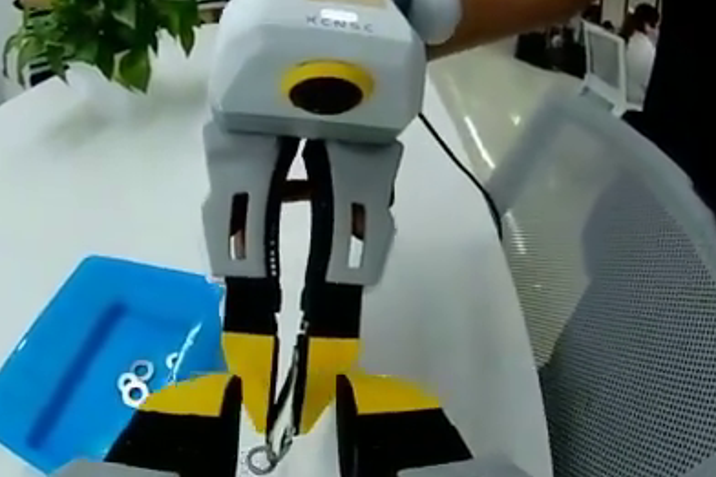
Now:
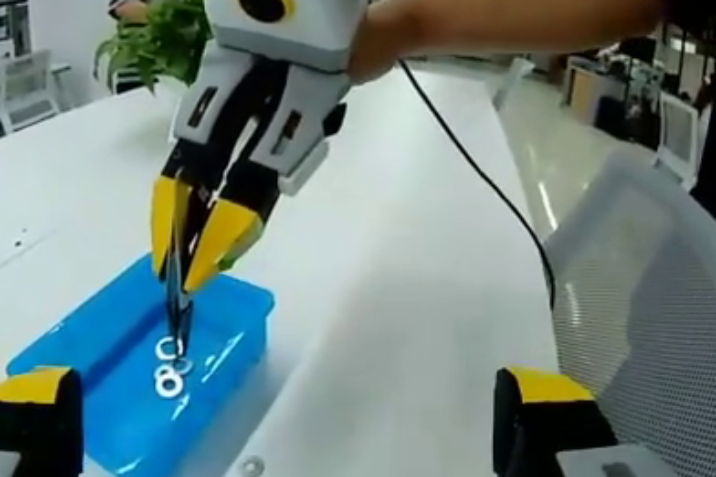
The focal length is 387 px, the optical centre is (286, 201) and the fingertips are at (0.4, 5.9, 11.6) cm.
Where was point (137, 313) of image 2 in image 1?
[89, 322]
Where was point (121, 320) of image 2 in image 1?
[75, 336]
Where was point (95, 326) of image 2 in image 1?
[50, 348]
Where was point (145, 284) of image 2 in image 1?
[91, 288]
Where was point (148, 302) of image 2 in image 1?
[98, 308]
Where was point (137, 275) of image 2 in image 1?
[81, 280]
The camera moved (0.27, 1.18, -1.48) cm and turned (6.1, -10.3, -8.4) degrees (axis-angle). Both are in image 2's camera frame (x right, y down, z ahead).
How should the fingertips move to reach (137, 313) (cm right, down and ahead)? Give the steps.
Same point in image 1: (89, 322)
Lens distortion: too large to triangulate
Depth by eye ≈ 29.8 cm
Right of the camera ≈ -12.4 cm
Down from the camera ≈ 9.4 cm
From the fingertips = (right, down, depth) - fingertips = (-12.4, 9.4, 29.8) - (0.4, 5.9, 11.6) = (-12.8, 3.5, 18.2) cm
If I closed now, would that point be between the fingertips? no
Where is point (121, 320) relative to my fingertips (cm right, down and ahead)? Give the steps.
Same point in image 1: (75, 336)
Lens distortion: large, but it mostly cancels out here
With the camera's turn undone = (75, 336) rotated by (-6.1, 10.3, 8.4) degrees = (133, 344)
Disparity in y = 344 - 320 = 24 px
Pixels from centre = 344 - 201 = 143 px
Depth = (focal length × move down - pixels from centre × move ahead) / disparity = (387 × 1.18 - 143 × (-1.48)) / 24 = (456.66 - (-211.64)) / 24 = 668.3 / 24 = 27.8 cm
Right of the camera ≈ -13.2 cm
Down from the camera ≈ 9.6 cm
From the fingertips = (right, down, depth) - fingertips = (-13.2, 9.6, 27.8) - (0.4, 5.9, 11.6) = (-13.6, 3.7, 16.2) cm
If I closed now, would that point be between the fingertips? no
